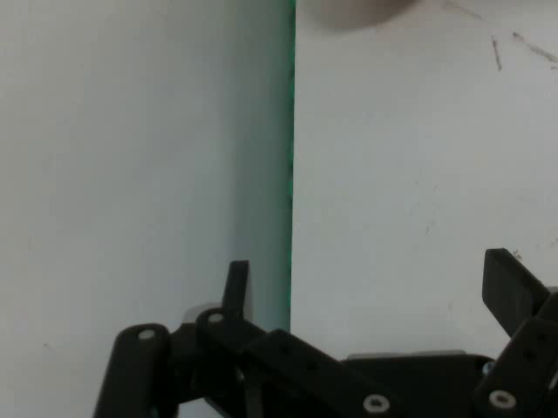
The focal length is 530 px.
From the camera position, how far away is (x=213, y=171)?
546 millimetres

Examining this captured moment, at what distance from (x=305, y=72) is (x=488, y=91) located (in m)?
0.17

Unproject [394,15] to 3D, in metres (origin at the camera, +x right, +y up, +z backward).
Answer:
(0.098, 0.164, -0.452)

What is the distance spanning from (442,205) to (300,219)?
0.399 ft

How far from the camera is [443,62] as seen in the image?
41.9 cm

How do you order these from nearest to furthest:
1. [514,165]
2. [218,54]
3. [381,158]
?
1. [514,165]
2. [381,158]
3. [218,54]

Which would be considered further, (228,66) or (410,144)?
(228,66)

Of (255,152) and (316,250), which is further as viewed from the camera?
(255,152)

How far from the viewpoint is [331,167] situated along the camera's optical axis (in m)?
0.45

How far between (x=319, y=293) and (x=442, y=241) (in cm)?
10.9

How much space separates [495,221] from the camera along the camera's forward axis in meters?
0.38

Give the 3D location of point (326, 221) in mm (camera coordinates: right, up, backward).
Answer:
(40, -11, -447)

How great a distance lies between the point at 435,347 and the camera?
0.38m

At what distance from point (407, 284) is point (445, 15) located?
0.22 m

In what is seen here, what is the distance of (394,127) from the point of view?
0.43 meters

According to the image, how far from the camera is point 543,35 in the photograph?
0.38 meters

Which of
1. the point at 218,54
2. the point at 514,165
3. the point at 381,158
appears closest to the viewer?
the point at 514,165

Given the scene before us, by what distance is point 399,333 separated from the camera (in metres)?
0.40

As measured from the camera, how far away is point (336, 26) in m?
0.48

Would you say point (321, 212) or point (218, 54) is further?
point (218, 54)

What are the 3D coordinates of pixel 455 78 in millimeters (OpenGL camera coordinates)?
(136, 100, -411)

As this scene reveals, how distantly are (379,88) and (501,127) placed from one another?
10.5cm

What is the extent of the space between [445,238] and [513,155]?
7.5 centimetres
